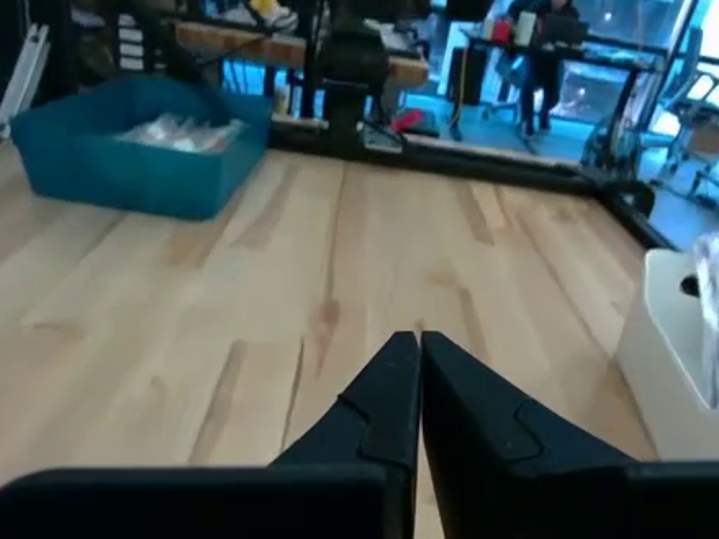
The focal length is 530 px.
What depth would a depth sensor at the camera report for the person at (554,7), in centimeters? Use a full sentence.

Relative to the camera, the person at (554,7) sits at a depth of 377.6cm.

I want the depth gap: how far behind the spot at (334,302) is the spot at (578,72), in centimeters? Use a full sentence.

Depth-wise, the spot at (578,72) exceeds the spot at (334,302) by 355.7cm.

Determine whether the spot at (272,169) is positioned at a distance of less than 100cm from the camera. Reply YES or NO.

YES

